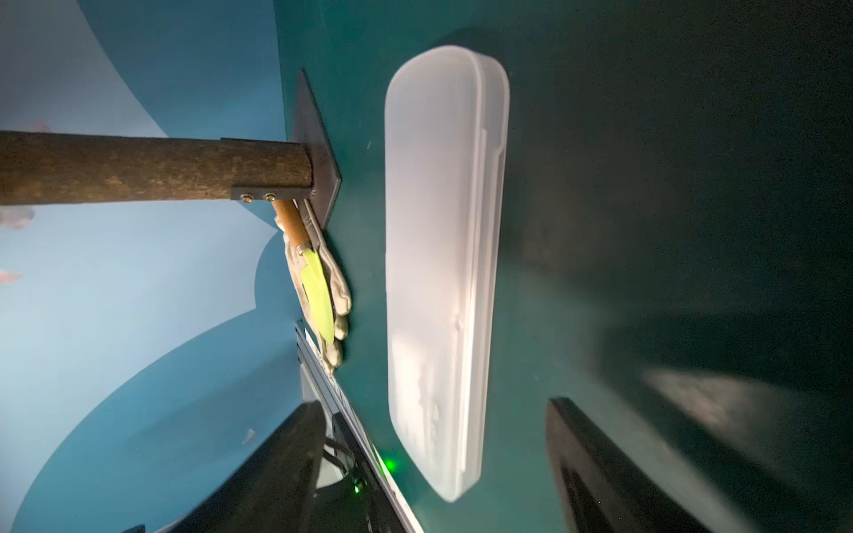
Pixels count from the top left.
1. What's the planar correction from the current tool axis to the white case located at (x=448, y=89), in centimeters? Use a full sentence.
The sideways and vertical offset from the gripper's axis to the white case located at (x=448, y=89) is 0.8 cm right and 8.8 cm up.
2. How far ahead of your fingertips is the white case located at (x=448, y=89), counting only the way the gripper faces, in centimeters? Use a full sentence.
The axial distance from the jaws to the white case located at (x=448, y=89) is 7.8 cm.
